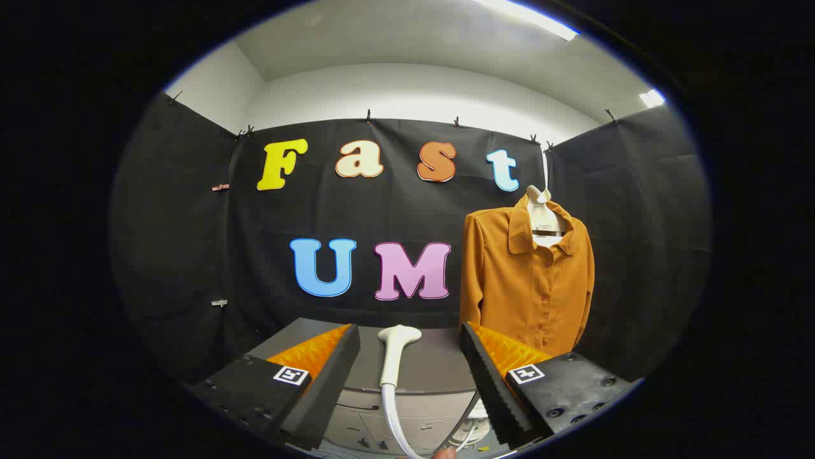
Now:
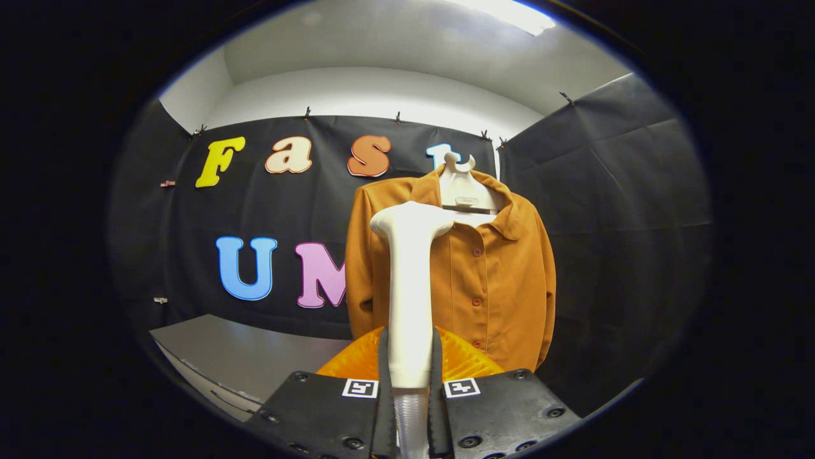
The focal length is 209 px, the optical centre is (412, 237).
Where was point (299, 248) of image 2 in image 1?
[378, 248]
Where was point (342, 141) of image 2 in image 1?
[408, 146]
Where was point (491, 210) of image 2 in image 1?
[557, 232]
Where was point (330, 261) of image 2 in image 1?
[407, 258]
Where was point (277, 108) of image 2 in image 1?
[328, 107]
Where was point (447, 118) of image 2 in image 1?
[499, 121]
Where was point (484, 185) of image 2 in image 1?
[554, 212]
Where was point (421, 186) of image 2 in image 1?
[517, 218]
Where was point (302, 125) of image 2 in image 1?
[366, 128]
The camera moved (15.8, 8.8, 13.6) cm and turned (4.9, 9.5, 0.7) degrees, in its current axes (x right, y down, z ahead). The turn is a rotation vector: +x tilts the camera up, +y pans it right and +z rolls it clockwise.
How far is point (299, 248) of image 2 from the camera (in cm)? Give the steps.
Match in image 1: (378, 248)
Lens distortion: too large to triangulate
Depth: about 77.8 cm
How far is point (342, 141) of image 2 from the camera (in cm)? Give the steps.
Match in image 1: (408, 146)
Lens distortion: too large to triangulate
Depth: about 91.0 cm
